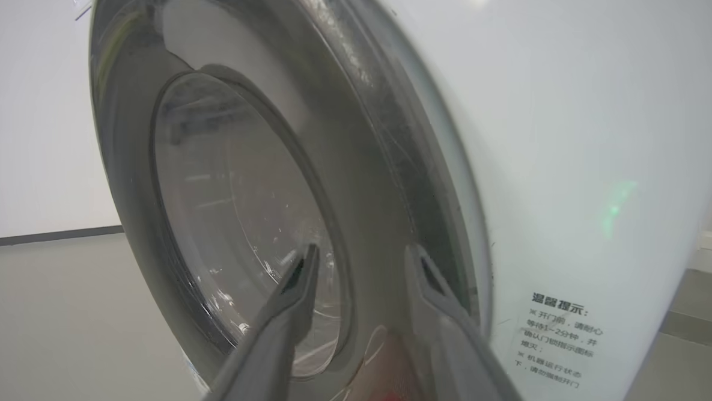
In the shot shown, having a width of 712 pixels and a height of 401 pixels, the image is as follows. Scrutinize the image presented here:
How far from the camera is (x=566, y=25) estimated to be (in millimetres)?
93

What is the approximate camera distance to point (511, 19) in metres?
0.10

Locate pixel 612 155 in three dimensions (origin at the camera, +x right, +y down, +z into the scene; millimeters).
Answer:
(85, -15, 96)

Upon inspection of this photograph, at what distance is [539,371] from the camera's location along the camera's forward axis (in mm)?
128

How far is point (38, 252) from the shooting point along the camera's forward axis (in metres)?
1.31

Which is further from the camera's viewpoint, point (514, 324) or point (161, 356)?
point (161, 356)

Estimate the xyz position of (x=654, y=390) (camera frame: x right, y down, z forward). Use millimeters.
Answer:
(643, 409, 590)

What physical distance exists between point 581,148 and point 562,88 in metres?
0.02

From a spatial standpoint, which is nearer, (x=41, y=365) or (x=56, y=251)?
(x=41, y=365)

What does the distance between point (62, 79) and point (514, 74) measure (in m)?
1.77

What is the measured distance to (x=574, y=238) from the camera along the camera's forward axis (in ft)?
0.36

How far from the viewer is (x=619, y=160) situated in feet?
0.31

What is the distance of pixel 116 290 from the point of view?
1020mm

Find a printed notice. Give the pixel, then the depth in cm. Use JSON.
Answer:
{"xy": [560, 341], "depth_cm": 12.0}

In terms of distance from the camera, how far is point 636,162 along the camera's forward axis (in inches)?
3.65

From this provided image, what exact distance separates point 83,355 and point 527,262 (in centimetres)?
107.1

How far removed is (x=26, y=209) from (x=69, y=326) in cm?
91.8
